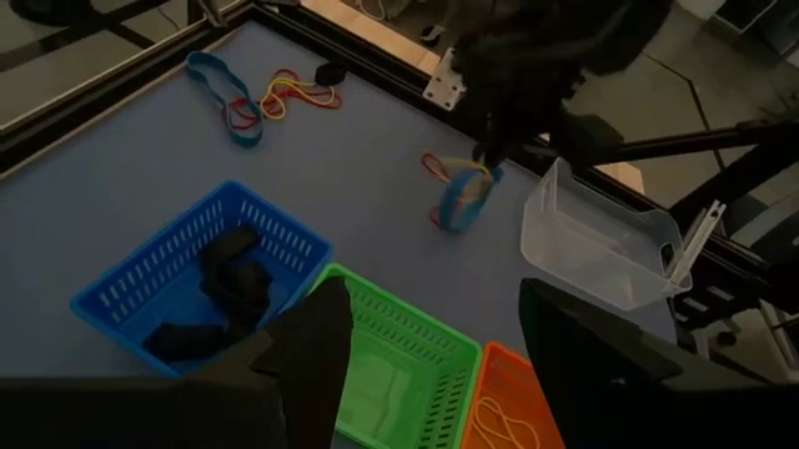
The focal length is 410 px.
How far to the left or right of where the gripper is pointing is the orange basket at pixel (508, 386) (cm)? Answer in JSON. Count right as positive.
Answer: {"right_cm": 9}
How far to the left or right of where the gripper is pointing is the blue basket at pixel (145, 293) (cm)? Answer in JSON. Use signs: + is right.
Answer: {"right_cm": -21}
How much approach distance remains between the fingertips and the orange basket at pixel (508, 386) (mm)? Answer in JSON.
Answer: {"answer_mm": 206}
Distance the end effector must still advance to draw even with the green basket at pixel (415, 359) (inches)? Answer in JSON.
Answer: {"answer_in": 8}
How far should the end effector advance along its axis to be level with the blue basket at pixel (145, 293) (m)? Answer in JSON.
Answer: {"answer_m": 0.18}
